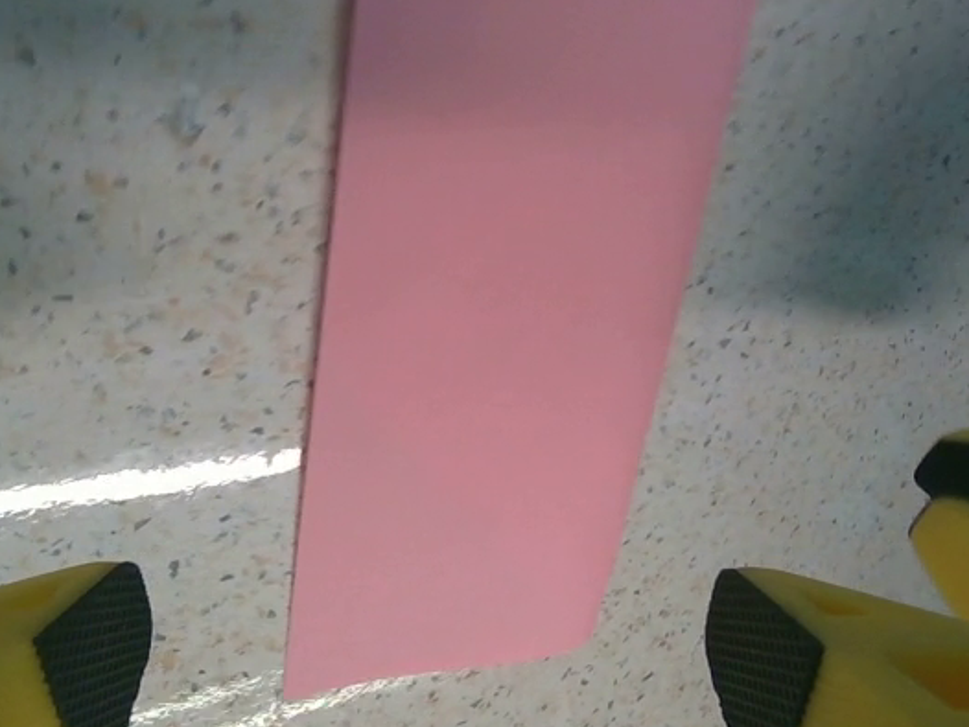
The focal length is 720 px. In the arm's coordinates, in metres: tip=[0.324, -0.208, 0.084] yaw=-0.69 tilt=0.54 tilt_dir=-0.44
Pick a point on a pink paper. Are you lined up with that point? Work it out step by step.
Pink paper: pixel (549, 43)
Where the gripper would land: (256, 398)
Gap right in the image ≈ 0.072 m
Gap up in the image ≈ 0.072 m
Image right, in the arm's axes = (cos(yaw), sin(yaw)) = (cos(-0.69), sin(-0.69)) = (0.771, -0.637)
Image up, in the arm's axes = (-sin(yaw), cos(yaw)) = (0.637, 0.771)
Move = gap right × image right + gap up × image up = 0.072 × (0.771, -0.637) + 0.072 × (0.637, 0.771) = (0.101, 0.010) m
Target = tip + move = (0.324, -0.208) + (0.101, 0.010) = (0.425, -0.198) m
Length of the move = √(0.101² + 0.010²) = 0.101 m
Lined up (within 0.02 m)? 0.101 ≥ 0.02, so no
